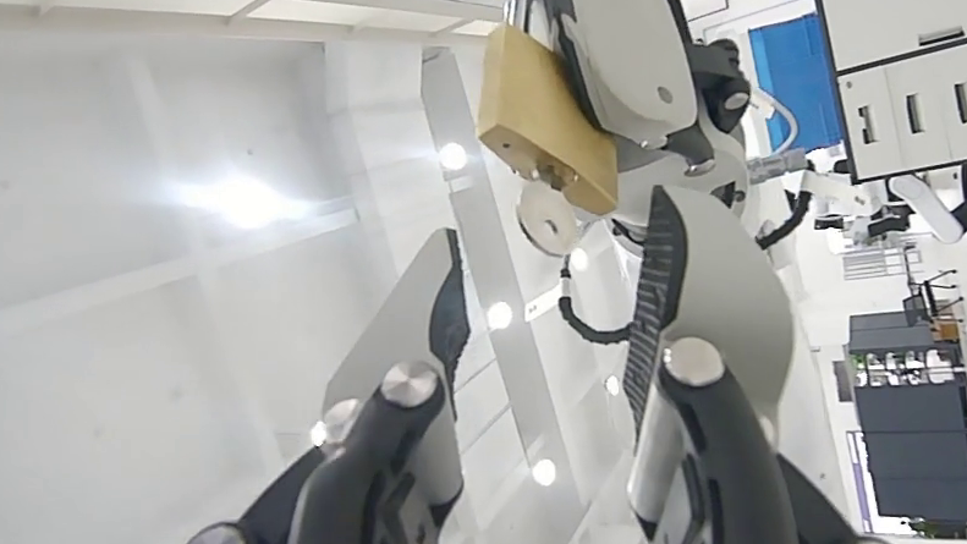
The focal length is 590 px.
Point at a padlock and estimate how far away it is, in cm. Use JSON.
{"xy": [543, 117], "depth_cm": 13.7}
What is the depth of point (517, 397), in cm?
488.0
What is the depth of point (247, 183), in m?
3.665
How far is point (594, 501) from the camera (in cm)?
531.6
